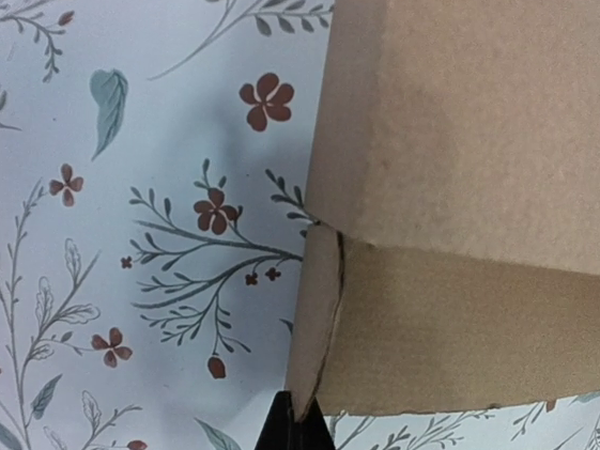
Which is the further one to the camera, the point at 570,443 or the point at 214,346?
the point at 570,443

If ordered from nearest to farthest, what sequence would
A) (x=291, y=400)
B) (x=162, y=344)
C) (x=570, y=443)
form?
(x=291, y=400) → (x=162, y=344) → (x=570, y=443)

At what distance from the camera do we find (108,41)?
9.5 cm

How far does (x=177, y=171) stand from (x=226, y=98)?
2.6cm

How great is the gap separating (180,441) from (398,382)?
0.263ft

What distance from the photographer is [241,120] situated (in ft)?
0.336

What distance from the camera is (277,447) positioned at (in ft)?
0.218

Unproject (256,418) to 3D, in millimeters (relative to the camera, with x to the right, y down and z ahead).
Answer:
(-15, 66, 113)

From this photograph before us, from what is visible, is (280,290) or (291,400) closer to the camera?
(291,400)

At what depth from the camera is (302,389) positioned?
93mm

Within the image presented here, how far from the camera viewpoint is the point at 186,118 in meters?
0.101

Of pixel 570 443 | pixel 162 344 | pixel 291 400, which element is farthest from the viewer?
pixel 570 443

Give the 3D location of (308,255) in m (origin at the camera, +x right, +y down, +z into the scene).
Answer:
(0.002, 0.009, 0.106)

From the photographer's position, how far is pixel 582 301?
115mm

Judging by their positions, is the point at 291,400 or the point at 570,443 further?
the point at 570,443

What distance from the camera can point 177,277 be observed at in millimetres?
105

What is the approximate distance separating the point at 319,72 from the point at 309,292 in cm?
6.5

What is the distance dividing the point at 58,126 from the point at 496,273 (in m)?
0.151

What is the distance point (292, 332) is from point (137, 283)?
0.051 metres

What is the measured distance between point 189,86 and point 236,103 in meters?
0.015

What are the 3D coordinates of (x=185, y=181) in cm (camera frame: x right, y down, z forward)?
(-3.3, -1.3, 10.3)

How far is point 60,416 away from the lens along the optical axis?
10.6 cm

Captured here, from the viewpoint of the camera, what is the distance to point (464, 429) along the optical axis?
123mm
